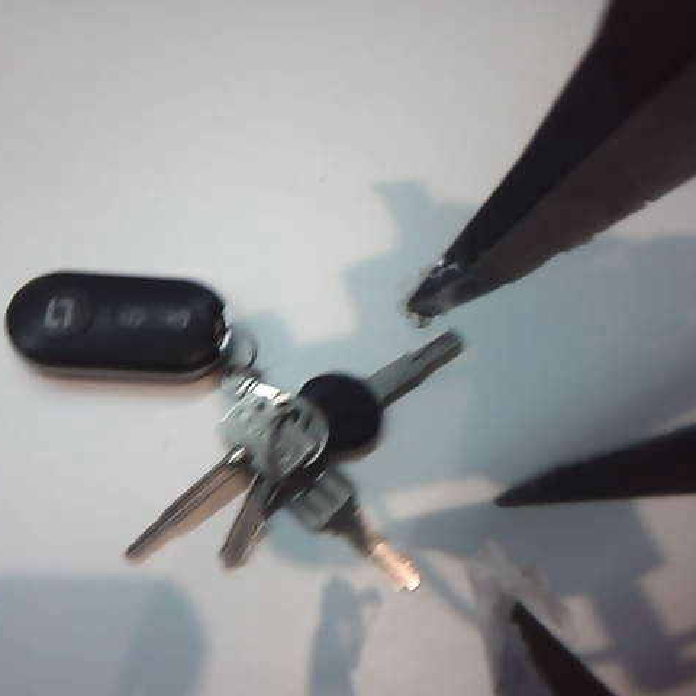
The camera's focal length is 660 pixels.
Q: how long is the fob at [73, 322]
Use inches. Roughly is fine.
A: The actual length of the fob at [73, 322] is close to 3 inches.
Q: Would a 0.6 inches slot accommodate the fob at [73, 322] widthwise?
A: No
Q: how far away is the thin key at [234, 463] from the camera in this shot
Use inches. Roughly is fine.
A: In camera coordinates, the thin key at [234, 463] has a depth of 8 inches.
